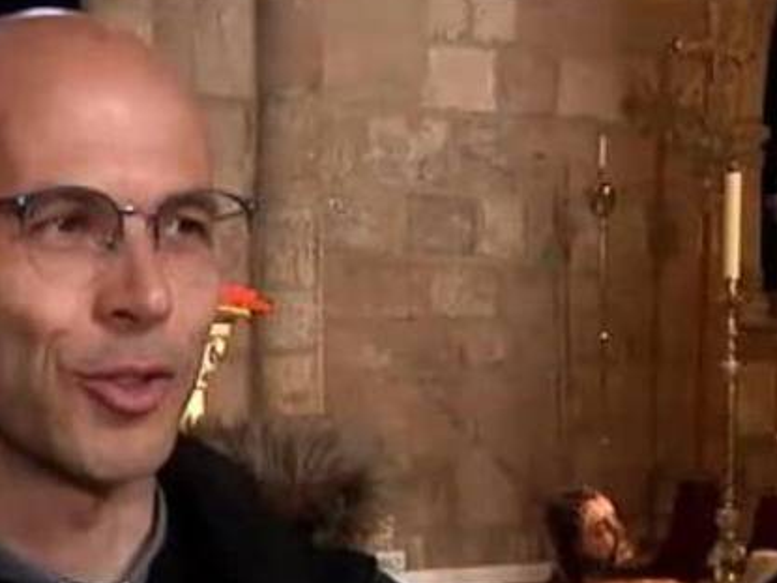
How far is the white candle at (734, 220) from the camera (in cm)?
610.5
